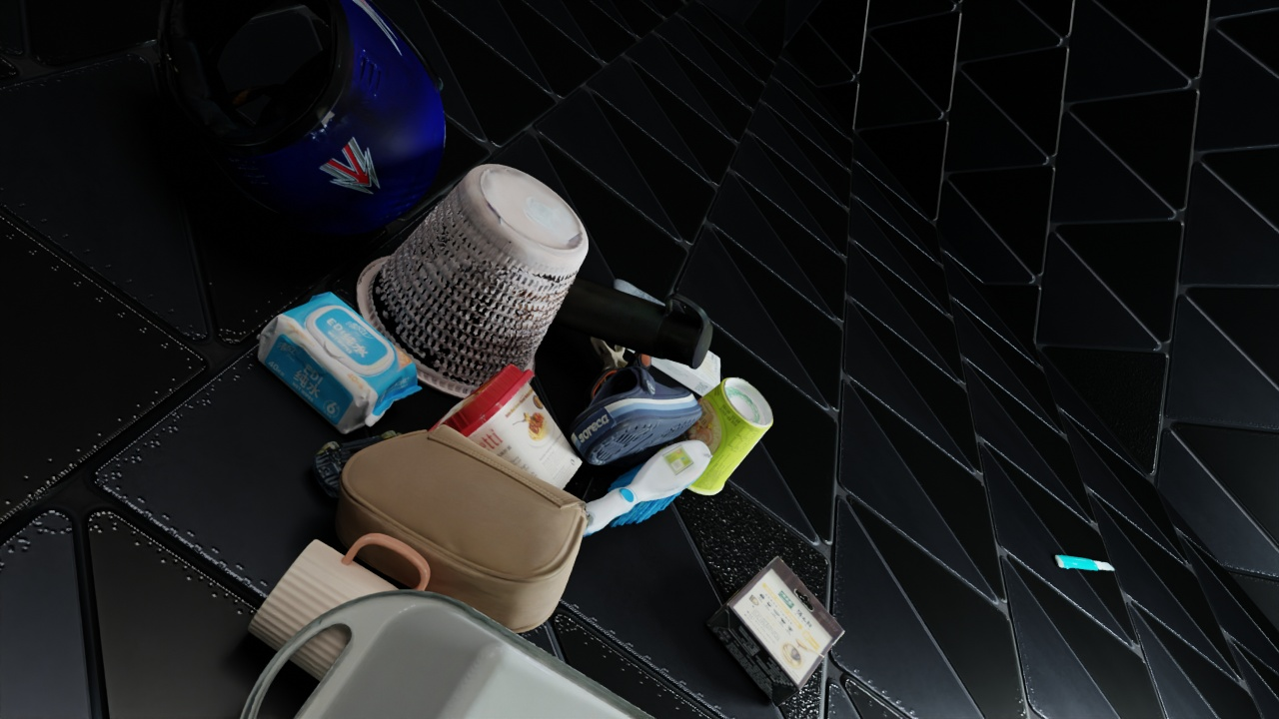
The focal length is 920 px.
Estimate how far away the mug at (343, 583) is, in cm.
67.6
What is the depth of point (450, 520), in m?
0.714
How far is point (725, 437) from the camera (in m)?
1.087
